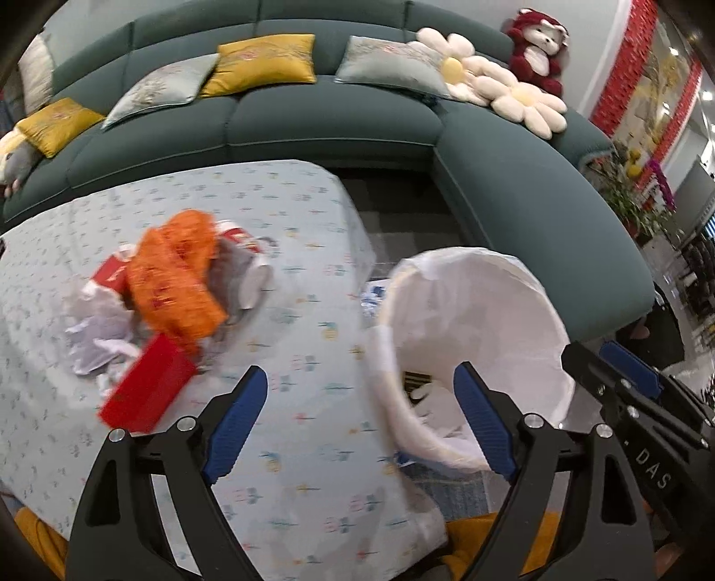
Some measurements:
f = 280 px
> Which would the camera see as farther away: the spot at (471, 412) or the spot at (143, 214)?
The spot at (143, 214) is the more distant one.
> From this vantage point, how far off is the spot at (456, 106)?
About 34.9 in.
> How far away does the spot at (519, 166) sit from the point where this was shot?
25.6 in from the camera.
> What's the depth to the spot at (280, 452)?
Somewhere near 7.6 in.
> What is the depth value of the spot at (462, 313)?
The depth is 15.6 in.
